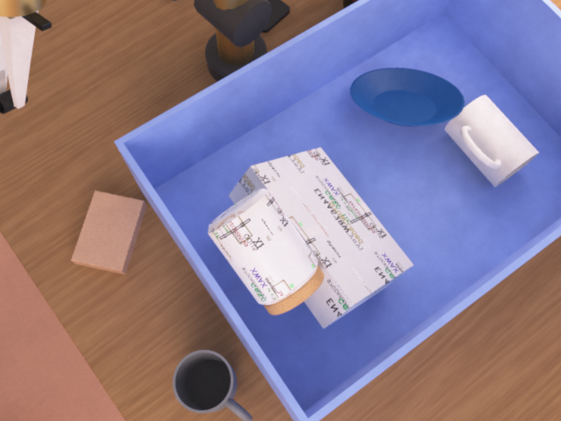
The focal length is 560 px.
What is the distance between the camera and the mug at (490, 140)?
about 81.0 centimeters

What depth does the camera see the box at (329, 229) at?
about 72.0 centimeters

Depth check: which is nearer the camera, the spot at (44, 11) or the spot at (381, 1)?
the spot at (381, 1)

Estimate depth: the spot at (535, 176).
about 87.3 centimeters

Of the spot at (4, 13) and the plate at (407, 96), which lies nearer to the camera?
the spot at (4, 13)

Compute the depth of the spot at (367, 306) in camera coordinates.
about 79.9 centimeters

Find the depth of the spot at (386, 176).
about 86.5 centimeters

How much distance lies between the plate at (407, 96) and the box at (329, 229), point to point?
about 29.6 centimeters

